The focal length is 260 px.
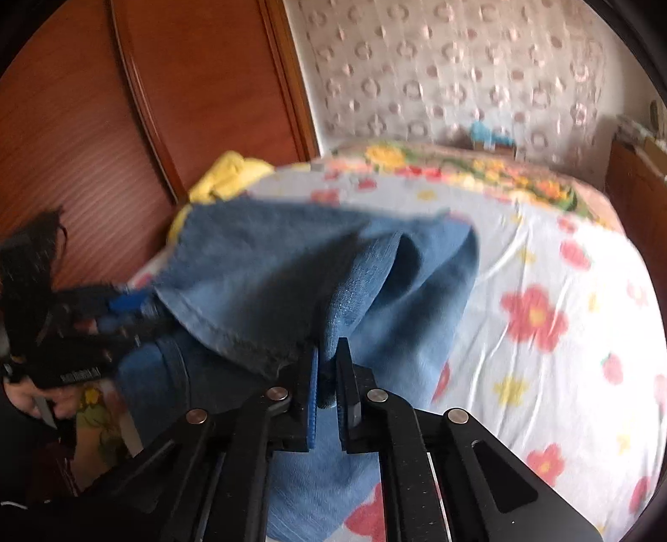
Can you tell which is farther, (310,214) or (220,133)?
(220,133)

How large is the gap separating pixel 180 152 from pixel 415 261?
86.5 centimetres

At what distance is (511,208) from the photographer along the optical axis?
268 mm

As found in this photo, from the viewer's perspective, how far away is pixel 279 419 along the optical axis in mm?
69

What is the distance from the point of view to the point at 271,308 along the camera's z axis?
0.552 ft

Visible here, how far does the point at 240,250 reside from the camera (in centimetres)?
23.1

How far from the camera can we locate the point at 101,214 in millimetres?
536

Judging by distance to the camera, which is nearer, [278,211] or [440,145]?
[278,211]

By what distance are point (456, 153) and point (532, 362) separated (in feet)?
4.094

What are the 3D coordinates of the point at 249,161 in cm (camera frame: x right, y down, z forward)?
(-24.0, -31.8, 68.1)

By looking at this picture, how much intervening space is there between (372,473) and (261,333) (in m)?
0.105

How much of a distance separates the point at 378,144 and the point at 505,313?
1.288 metres

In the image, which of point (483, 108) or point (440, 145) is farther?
point (440, 145)

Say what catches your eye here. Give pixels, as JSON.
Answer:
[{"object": "floral bed sheet", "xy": [565, 257]}]

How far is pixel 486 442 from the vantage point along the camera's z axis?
0.169 feet

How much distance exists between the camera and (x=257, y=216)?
0.806 feet

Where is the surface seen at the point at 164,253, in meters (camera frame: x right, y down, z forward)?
(-0.257, -0.028, 0.341)

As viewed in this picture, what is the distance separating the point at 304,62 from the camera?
1.631 metres
